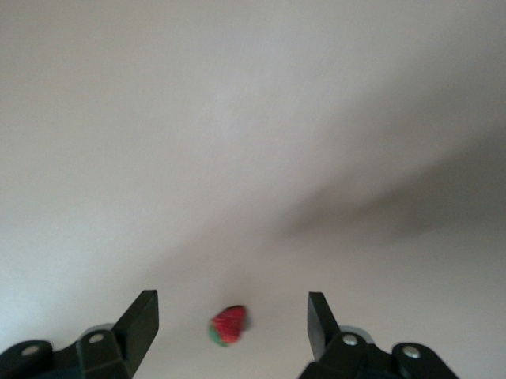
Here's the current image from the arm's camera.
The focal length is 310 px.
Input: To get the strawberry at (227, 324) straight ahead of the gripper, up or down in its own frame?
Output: To aim directly at the strawberry at (227, 324), the end effector must shift, in its own frame, down.
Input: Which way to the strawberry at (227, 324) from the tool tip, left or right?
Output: To grasp the strawberry at (227, 324), the jaws have to slide left.
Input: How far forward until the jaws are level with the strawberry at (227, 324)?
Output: The fingertips would come level with the strawberry at (227, 324) after a forward move of 12.0cm.
